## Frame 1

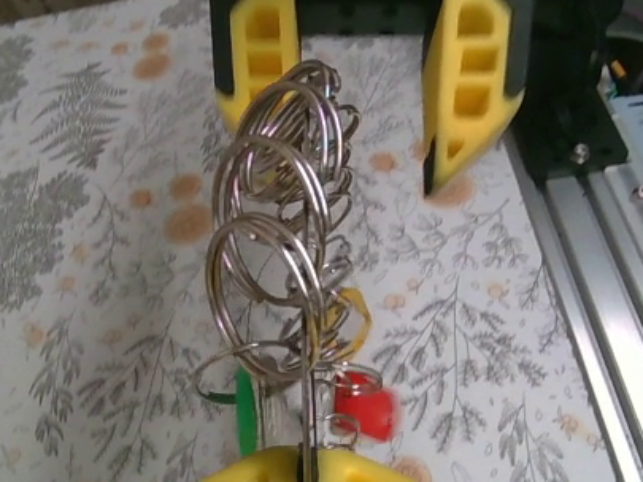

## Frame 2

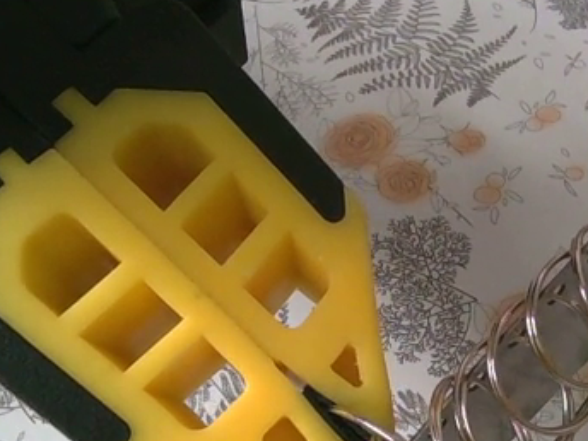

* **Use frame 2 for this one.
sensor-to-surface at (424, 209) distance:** 13 in
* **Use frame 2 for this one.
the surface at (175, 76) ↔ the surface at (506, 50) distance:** 13 in
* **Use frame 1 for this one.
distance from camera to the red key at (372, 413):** 15 in
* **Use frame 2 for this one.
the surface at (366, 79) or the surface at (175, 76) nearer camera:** The surface at (175, 76)
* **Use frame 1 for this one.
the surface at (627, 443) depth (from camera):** 14 in
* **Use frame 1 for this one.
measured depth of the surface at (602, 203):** 18 in
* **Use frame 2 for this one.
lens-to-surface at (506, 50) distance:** 15 in
